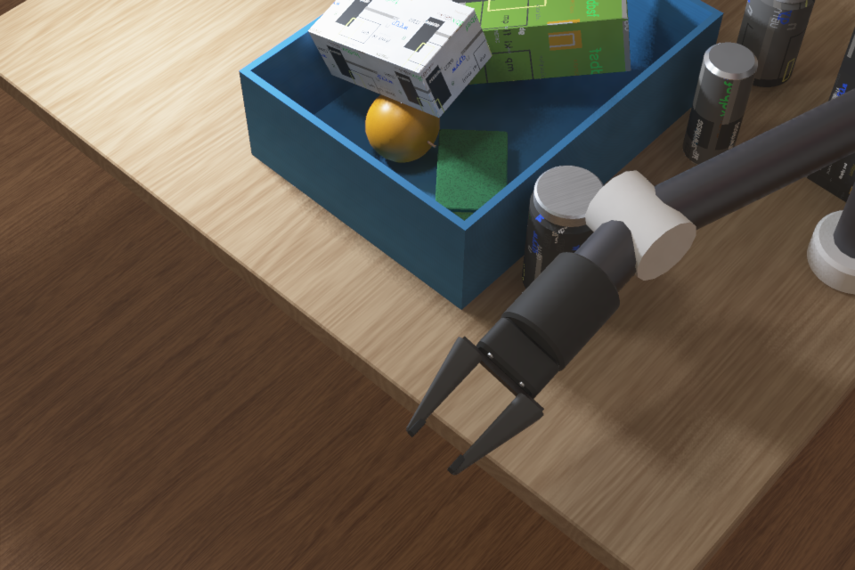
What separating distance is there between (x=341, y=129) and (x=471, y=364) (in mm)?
439

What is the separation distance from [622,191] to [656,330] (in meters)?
0.192

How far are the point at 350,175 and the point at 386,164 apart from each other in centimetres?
12.2

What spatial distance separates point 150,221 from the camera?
7.516 feet

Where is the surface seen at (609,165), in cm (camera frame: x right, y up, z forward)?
(18.8, 12.3, 129.4)

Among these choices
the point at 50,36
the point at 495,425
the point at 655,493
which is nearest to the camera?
the point at 495,425

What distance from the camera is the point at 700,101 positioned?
1.266 m

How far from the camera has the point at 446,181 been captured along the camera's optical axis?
4.150 feet

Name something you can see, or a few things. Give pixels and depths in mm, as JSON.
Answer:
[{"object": "sponge", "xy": [470, 168], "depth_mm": 1275}, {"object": "box", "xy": [403, 48], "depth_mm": 1203}]

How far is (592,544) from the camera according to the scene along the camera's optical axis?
3.524ft

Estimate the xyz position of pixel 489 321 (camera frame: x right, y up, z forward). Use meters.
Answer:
(0.059, -0.035, 1.205)

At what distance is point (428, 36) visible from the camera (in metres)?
1.201

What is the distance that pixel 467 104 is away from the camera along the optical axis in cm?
137.9

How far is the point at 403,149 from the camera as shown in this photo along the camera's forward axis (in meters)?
1.279

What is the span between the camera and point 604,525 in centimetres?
107.6

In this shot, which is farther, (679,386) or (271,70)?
(271,70)

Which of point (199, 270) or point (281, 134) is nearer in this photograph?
point (281, 134)

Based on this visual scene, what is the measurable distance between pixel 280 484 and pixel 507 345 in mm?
1035
